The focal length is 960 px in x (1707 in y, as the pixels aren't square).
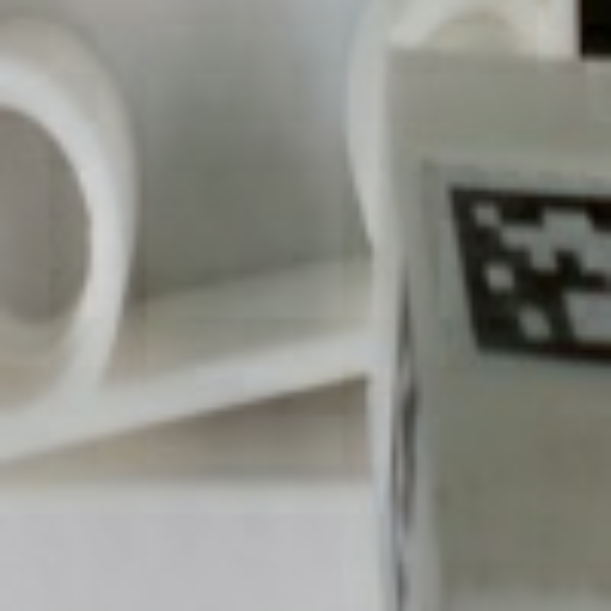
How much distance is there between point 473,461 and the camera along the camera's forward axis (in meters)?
0.080

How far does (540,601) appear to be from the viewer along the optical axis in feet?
0.237

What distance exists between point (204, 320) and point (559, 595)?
3.71 inches

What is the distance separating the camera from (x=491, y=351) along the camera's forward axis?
8.9 centimetres

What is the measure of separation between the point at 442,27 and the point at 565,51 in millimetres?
18

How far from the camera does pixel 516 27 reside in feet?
0.469

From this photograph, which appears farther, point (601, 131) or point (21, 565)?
point (21, 565)

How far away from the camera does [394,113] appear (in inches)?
4.54

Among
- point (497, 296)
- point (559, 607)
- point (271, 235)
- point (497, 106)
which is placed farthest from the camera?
point (271, 235)

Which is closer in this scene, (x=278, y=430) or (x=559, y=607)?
(x=559, y=607)

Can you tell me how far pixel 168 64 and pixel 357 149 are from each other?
0.033m

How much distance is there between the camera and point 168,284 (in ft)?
0.555

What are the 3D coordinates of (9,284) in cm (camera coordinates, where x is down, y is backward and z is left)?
(-0.2, -16.5, 5.0)

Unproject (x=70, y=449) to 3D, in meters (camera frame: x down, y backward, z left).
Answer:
(0.012, -0.149, 0.036)

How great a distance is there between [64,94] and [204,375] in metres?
0.031

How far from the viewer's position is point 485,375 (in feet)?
0.285

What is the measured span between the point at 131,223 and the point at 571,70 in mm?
71

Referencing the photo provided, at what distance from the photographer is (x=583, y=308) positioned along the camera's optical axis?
0.307 feet

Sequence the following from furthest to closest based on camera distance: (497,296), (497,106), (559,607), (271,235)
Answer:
(271,235), (497,106), (497,296), (559,607)

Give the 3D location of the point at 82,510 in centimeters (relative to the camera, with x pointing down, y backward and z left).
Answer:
(1.7, -14.6, 3.3)

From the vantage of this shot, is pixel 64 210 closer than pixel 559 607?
No

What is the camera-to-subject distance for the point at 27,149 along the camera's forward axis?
0.536 ft
